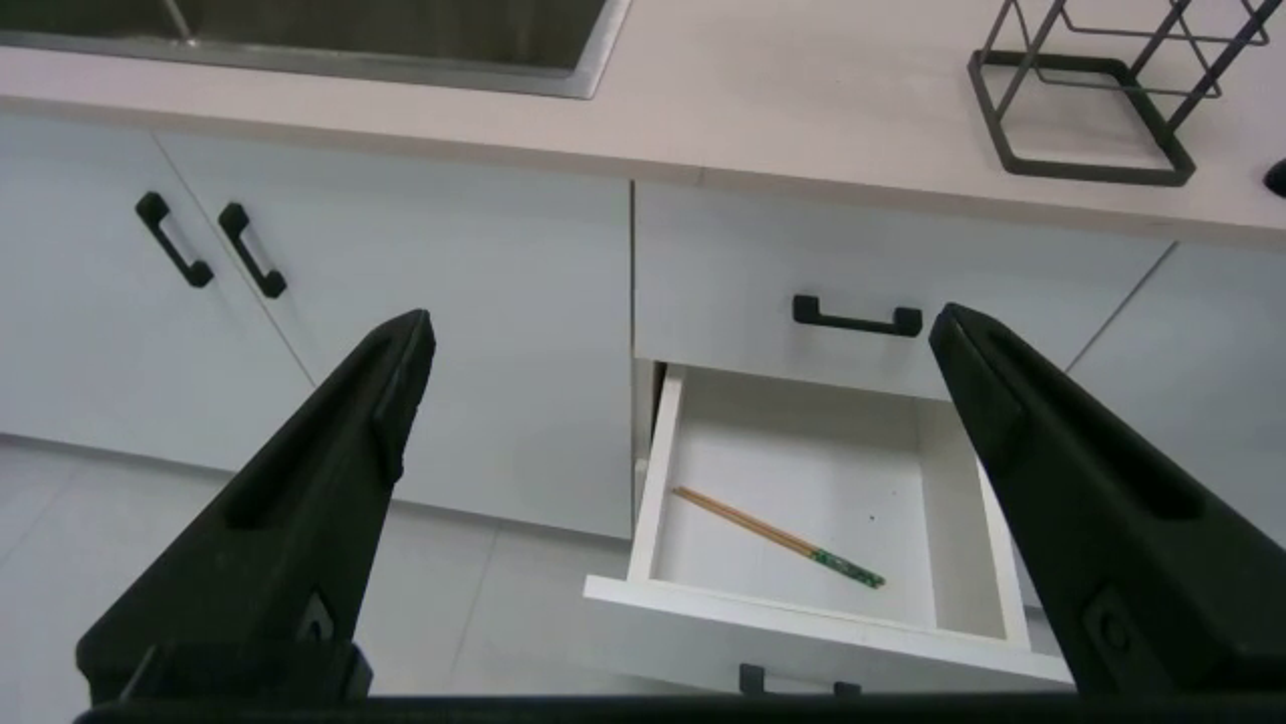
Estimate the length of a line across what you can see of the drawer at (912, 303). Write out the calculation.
Physical size: about 37.3 cm
Opposite edges: (635, 273), (1103, 325)
Size in the image = sqrt((1103 - 635)^2 + (325 - 273)^2) = 471 px
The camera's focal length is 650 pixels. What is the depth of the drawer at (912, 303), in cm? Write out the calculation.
Depth = focal length * physical size / size in the image = 650 * 37.3 / 471 = 51.5 cm
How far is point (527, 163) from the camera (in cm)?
45.7
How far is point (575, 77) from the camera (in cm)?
50.8
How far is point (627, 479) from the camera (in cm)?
80.9
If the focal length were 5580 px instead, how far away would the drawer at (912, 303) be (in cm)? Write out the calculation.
Depth = focal length * physical size / size in the image = 5580 * 37.3 / 471 = 441.9 cm
